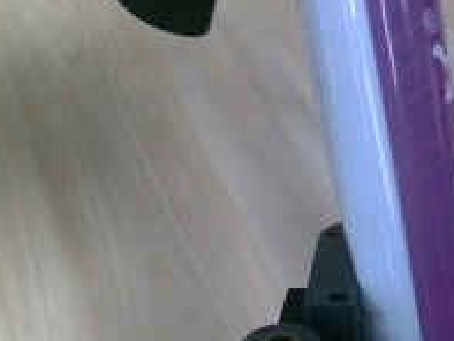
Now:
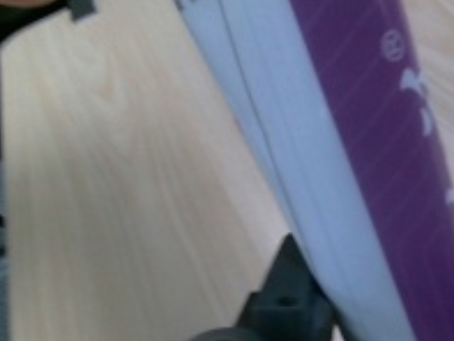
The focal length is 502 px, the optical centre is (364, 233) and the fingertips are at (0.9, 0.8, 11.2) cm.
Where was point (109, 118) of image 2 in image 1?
[53, 20]
